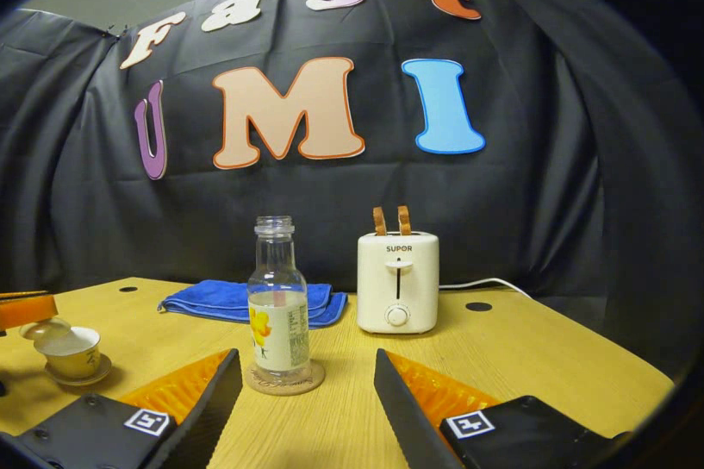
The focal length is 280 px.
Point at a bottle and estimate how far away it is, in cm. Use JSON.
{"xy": [275, 284], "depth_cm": 21.8}
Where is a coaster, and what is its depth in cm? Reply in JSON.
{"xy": [275, 390], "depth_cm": 21.1}
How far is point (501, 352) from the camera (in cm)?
23.5
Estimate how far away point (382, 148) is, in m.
0.490
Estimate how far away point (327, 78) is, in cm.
48.6
